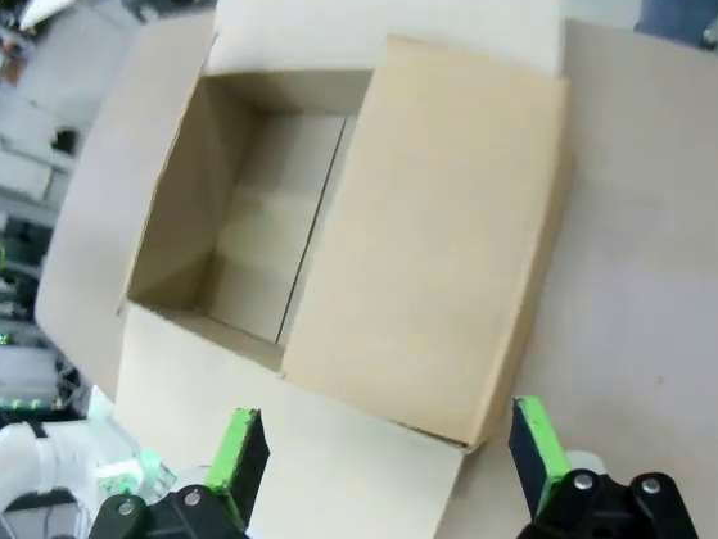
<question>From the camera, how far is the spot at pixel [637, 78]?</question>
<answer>approx. 337 millimetres</answer>
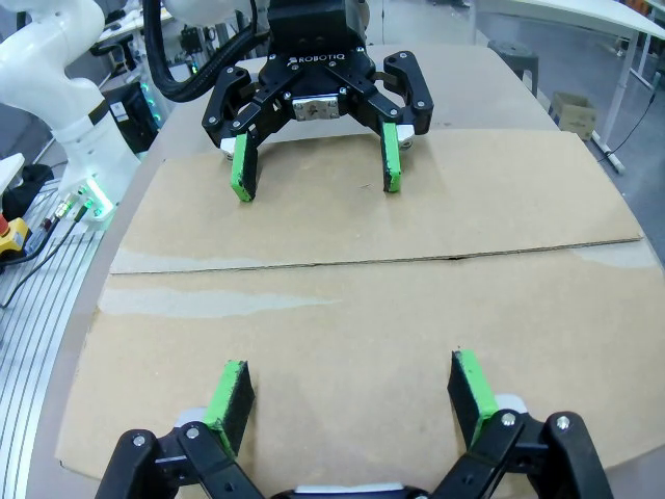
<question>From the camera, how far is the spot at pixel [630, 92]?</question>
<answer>approx. 2297 millimetres</answer>
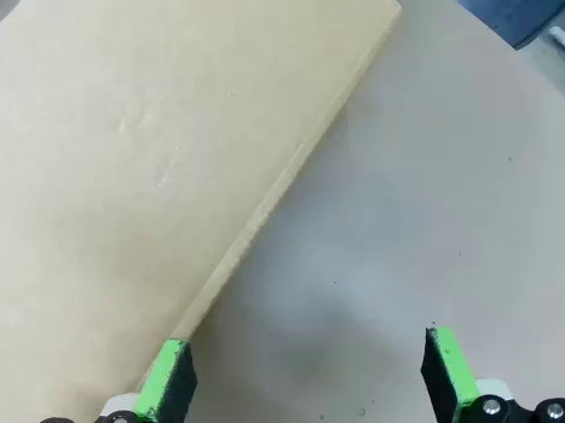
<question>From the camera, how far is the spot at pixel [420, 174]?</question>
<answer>approx. 281 millimetres</answer>
